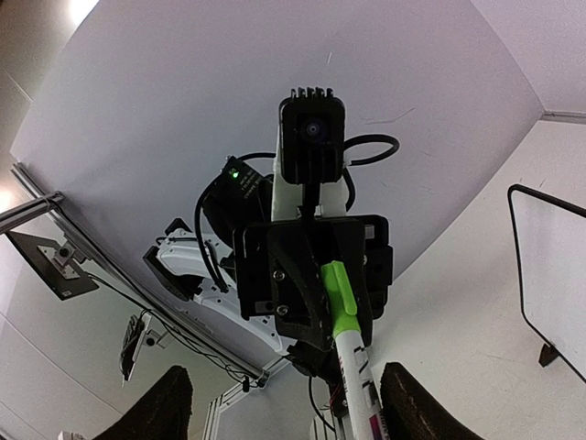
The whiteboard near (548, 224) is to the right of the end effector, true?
yes
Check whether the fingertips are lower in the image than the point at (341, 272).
Yes.
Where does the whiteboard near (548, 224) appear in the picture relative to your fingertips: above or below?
The whiteboard near (548, 224) appears above the fingertips in the picture.
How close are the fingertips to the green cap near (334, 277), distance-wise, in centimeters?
About 5.3 centimeters straight-line.
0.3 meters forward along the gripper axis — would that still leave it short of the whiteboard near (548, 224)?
no
